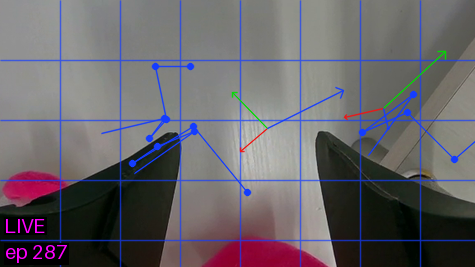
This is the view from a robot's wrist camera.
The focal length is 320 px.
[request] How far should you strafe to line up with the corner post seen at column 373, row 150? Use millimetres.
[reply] 99 mm to the right
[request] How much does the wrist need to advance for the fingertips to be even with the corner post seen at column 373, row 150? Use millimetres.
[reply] About 52 mm
